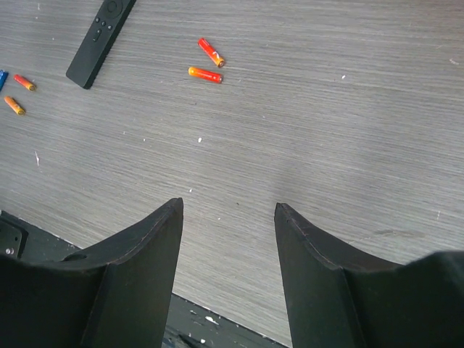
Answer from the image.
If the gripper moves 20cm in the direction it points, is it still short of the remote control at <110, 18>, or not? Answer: yep
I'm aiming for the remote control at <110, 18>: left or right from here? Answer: Hmm, left.
